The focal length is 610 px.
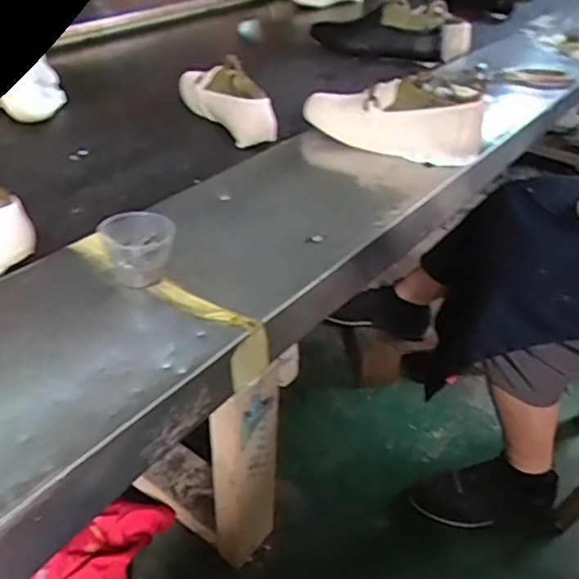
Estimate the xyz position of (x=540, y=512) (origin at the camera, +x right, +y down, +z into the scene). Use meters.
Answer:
(0.466, 0.413, 1.133)

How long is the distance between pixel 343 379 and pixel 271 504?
501 millimetres

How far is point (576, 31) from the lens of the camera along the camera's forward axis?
4.280 feet

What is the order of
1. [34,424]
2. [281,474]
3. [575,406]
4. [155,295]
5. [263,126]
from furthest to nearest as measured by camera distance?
[575,406] > [281,474] > [263,126] > [155,295] > [34,424]

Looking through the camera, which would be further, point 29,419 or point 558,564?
point 558,564

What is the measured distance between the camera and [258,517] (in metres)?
1.014

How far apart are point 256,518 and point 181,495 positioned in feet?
0.467

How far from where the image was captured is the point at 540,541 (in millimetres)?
1126

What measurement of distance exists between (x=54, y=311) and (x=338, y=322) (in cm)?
98.8

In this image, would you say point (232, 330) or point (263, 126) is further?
point (263, 126)

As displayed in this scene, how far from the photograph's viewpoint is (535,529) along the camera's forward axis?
113.3 cm

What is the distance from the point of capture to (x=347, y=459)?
120.3 centimetres

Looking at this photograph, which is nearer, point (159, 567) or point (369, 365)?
point (159, 567)

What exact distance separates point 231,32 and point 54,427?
5.772 feet

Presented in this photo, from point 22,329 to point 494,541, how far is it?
3.136ft

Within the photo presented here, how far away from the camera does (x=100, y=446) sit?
1.371 feet

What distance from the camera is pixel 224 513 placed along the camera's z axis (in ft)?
3.092

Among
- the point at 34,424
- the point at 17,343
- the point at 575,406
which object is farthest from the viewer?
the point at 575,406

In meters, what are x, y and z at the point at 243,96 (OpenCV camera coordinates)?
(-0.067, -0.279, 0.885)

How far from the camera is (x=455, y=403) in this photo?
139.6 centimetres

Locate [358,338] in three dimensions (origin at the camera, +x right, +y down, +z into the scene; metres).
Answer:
(0.159, 0.112, 1.403)

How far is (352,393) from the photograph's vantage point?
139.6 cm

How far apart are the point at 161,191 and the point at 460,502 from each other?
2.606 ft
